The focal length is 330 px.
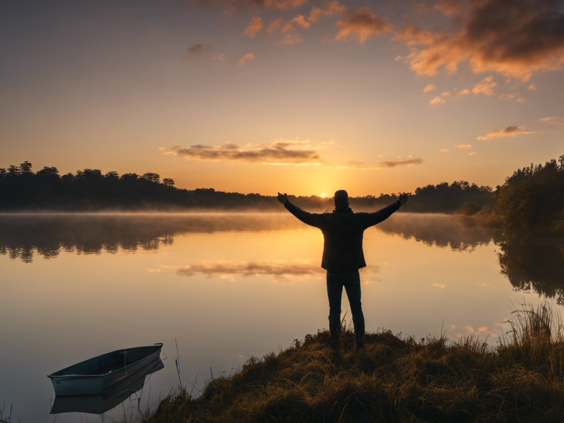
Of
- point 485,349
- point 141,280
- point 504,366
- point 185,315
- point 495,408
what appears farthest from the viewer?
point 141,280

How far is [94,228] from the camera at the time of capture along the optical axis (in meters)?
61.6

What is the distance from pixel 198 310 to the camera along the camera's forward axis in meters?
13.5

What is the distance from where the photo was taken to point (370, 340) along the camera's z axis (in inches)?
290

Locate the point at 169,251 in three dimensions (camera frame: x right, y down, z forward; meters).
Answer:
(-10.57, 3.77, 31.05)

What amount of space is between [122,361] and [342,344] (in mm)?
5705

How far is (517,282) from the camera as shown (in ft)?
55.1

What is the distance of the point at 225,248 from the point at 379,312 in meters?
22.9

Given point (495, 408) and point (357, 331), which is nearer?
point (495, 408)

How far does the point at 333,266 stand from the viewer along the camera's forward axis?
621 centimetres

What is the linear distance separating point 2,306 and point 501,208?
62.4 metres

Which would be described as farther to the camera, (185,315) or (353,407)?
(185,315)

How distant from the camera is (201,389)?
725 centimetres

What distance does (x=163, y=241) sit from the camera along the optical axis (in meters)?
39.3

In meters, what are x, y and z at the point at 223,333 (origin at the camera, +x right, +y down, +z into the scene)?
(-1.95, 4.07, 11.03)

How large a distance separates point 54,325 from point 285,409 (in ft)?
38.4

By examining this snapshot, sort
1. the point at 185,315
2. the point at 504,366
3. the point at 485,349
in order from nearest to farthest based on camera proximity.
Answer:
the point at 504,366
the point at 485,349
the point at 185,315

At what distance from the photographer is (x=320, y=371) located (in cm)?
595

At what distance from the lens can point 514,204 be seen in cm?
4641

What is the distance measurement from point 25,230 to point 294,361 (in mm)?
65929

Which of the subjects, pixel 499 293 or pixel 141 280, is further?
pixel 141 280

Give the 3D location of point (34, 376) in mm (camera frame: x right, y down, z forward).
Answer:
(-6450, 4316, 8704)

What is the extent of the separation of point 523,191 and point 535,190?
1434mm
